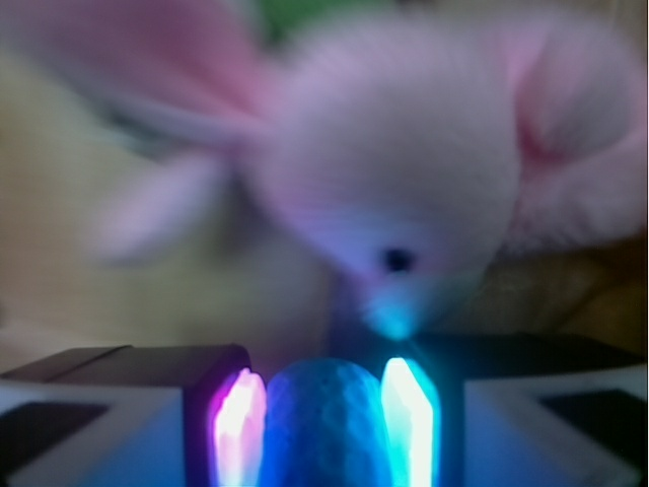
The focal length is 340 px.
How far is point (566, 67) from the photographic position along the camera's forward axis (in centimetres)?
7.1

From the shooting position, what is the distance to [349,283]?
84 mm

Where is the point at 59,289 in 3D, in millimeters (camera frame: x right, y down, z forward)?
(-65, 11, 83)

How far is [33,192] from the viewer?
0.253ft

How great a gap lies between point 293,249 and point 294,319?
0.71 inches

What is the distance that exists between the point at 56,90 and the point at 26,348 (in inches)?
2.76

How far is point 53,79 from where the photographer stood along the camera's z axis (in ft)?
0.232

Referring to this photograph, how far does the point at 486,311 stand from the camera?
88 mm

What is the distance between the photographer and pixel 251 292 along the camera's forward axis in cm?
8.3

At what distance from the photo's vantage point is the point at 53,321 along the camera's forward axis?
0.281 ft

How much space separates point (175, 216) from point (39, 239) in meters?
0.037

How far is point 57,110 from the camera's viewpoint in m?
0.072

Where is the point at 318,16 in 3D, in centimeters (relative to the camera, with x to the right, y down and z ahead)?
(0.2, -5.0, 7.0)

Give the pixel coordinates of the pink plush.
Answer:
(406, 172)

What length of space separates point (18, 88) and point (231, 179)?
0.181ft

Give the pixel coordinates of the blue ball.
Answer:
(325, 425)
